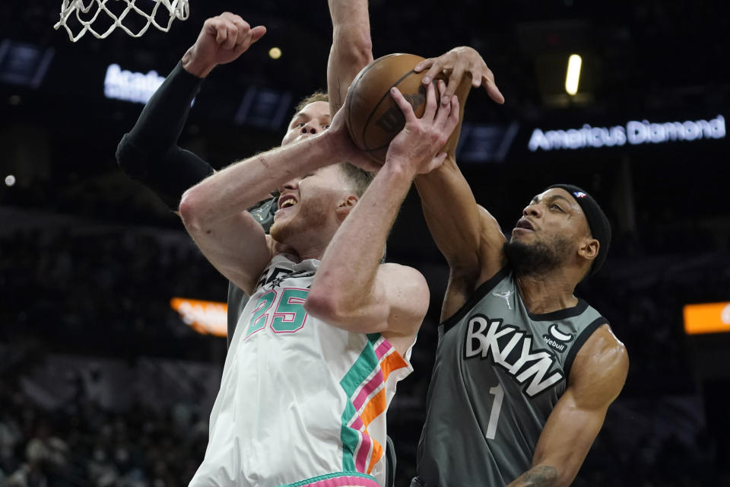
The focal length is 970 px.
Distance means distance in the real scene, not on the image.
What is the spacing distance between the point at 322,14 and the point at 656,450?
10.9 metres

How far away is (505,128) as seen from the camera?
19.1 metres

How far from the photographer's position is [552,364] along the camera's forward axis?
12.2 ft

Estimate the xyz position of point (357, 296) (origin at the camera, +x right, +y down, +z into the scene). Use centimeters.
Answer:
(-2, 14, 257)

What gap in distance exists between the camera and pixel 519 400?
12.2 ft

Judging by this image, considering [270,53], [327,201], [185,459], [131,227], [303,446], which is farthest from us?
[270,53]

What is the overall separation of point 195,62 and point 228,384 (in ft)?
4.10

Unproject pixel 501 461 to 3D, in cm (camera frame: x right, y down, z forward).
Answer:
(51, 81, 362)

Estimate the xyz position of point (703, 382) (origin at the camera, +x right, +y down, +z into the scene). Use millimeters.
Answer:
(6204, 2542, 17766)

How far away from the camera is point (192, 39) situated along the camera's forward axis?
17.3 m

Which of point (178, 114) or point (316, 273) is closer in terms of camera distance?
point (316, 273)

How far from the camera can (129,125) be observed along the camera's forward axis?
53.2ft

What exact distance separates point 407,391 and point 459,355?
1282cm

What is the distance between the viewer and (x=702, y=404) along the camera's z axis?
1589 cm

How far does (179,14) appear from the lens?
352 cm

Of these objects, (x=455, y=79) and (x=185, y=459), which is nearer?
(x=455, y=79)

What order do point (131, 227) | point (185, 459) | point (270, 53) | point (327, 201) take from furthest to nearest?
point (270, 53) > point (131, 227) > point (185, 459) > point (327, 201)

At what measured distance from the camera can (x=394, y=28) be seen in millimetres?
20547

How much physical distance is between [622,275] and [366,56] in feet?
49.5

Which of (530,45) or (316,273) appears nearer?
(316,273)

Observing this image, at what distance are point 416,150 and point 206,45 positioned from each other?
1062 millimetres

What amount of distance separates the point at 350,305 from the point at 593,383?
1.51m

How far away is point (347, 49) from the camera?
3447 mm
